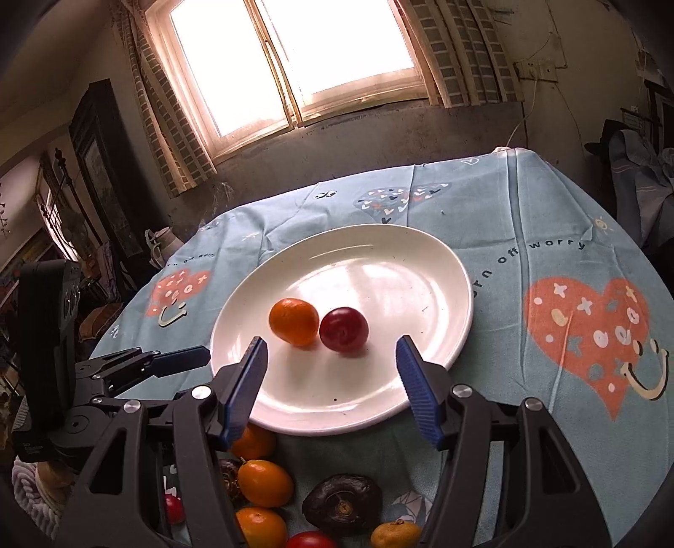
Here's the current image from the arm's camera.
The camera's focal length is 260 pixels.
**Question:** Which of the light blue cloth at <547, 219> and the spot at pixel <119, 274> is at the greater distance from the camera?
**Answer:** The spot at pixel <119, 274>.

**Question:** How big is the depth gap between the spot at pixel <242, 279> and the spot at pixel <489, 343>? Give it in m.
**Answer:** 0.204 m.

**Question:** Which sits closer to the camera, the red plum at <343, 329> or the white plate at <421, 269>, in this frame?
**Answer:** The red plum.

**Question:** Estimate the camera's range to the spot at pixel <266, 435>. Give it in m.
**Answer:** 0.158 m.

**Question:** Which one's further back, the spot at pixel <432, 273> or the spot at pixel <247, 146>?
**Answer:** The spot at pixel <247, 146>.

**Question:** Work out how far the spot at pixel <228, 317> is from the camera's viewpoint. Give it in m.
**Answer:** 0.274 m.

